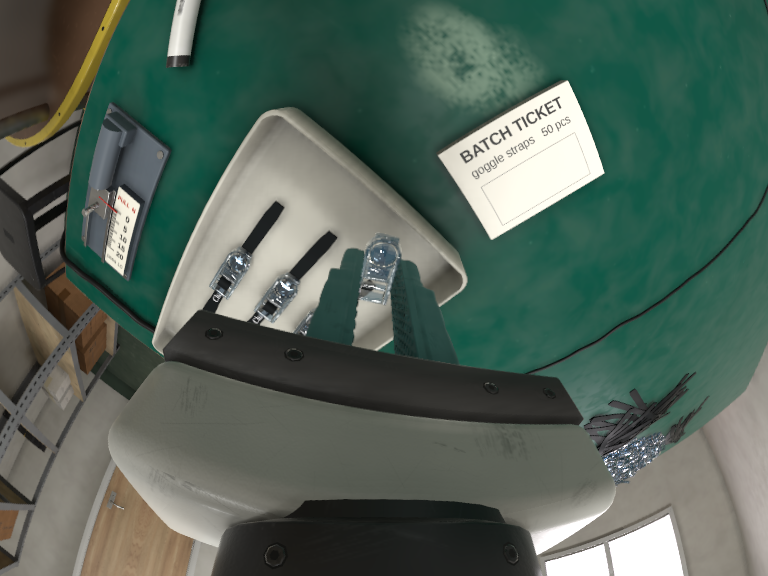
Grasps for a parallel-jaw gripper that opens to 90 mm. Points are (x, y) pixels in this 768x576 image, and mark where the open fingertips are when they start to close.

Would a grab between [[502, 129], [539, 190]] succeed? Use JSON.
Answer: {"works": false, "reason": "too_narrow"}

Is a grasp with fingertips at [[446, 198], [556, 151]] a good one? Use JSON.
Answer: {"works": false, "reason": "finger_hits_object"}

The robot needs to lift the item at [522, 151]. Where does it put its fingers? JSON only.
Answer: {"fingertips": [[495, 102], [550, 209]]}

